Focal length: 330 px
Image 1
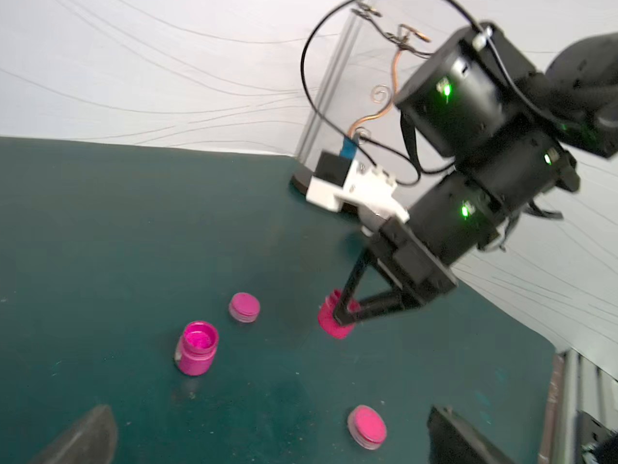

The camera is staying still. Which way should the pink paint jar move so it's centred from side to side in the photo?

right

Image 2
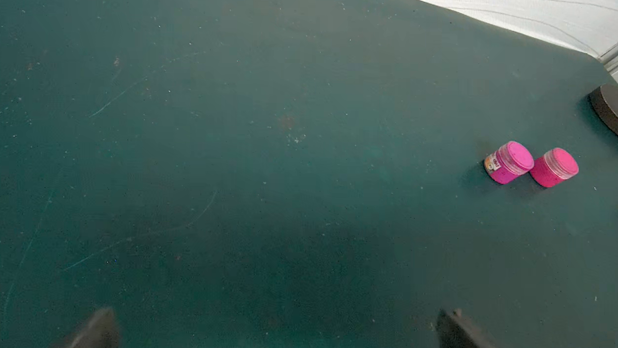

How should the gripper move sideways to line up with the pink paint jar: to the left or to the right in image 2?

right

